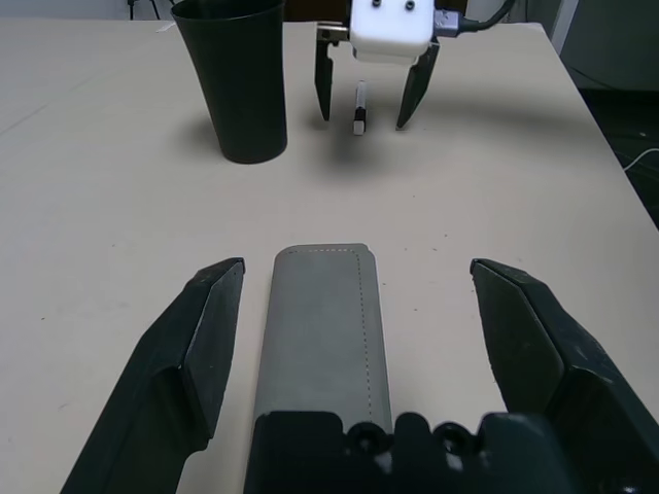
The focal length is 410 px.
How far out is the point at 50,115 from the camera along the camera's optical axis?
43.7 centimetres

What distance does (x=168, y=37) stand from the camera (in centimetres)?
62.9

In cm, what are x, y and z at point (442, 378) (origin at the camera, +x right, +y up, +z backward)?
(5.4, -6.3, -19.5)

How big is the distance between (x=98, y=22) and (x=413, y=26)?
0.73 meters

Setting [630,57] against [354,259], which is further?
[630,57]

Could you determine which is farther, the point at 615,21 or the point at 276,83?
the point at 615,21

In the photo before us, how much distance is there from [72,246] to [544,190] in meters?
0.34

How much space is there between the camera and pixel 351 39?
0.784 ft

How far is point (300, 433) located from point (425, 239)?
0.22 meters

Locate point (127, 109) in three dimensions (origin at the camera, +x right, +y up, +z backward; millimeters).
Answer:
(-223, 152, -440)

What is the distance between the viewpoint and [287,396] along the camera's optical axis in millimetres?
167

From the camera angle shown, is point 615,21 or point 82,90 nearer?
point 82,90

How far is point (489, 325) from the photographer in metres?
0.11

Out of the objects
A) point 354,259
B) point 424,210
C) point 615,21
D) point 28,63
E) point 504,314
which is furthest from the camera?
point 615,21

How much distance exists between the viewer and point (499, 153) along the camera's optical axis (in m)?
0.34

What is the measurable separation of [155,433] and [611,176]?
35.2 cm

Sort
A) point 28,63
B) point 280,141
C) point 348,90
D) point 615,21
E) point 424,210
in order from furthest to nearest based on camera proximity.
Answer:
1. point 615,21
2. point 28,63
3. point 348,90
4. point 280,141
5. point 424,210

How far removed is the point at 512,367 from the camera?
9.7 centimetres

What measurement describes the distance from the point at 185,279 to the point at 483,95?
353 mm

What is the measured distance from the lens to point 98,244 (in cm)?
28.0

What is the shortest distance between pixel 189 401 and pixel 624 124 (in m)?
2.32

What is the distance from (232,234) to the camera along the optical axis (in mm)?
282

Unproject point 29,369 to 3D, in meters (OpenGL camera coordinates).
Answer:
(-0.159, -0.065, -0.211)
